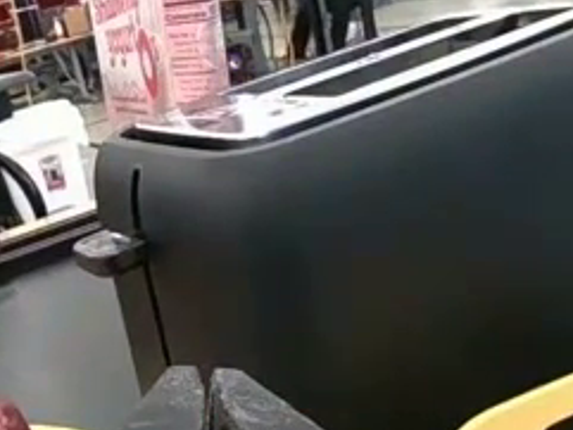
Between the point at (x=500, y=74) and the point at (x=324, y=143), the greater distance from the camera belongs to the point at (x=500, y=74).
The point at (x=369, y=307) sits 285 millimeters from the camera.
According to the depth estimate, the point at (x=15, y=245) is 759 millimeters from the camera.
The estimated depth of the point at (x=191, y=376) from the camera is 101 millimeters.
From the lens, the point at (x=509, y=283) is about 328 millimeters away.
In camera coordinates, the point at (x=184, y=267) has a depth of 291 millimeters.
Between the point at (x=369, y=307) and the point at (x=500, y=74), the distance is 104 millimeters.
